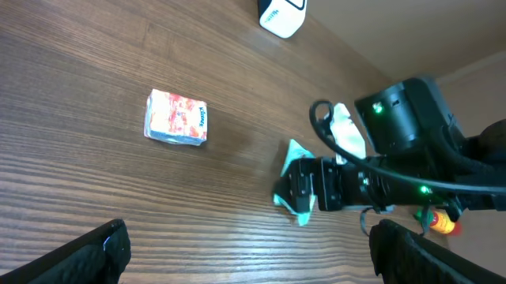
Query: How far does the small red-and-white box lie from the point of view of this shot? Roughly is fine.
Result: 30 cm
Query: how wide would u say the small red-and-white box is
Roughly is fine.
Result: 7 cm
